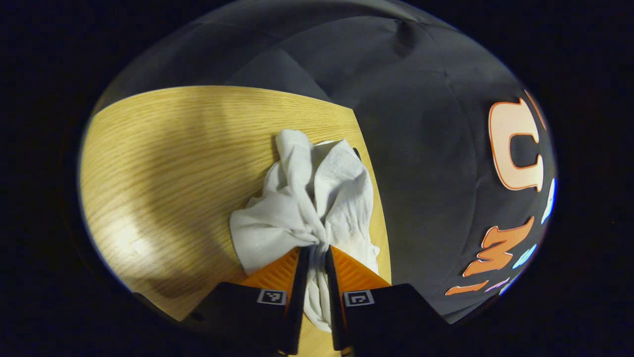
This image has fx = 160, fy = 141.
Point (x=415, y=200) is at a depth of 16.4 in.
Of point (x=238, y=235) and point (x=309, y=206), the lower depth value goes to point (x=238, y=235).
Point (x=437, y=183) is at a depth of 13.9 in.
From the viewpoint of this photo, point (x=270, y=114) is 5.5 in away.
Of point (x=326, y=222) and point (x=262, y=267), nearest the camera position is point (x=262, y=267).
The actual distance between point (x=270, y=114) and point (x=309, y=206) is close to 4.2 in.
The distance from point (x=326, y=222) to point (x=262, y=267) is 2.8 in.
